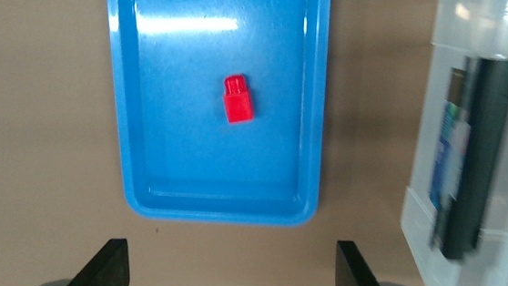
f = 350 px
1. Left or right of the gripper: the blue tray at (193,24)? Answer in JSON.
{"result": "left"}
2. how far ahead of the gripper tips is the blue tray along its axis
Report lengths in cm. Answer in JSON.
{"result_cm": 29.6}
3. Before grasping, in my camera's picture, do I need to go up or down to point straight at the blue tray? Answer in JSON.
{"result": "up"}
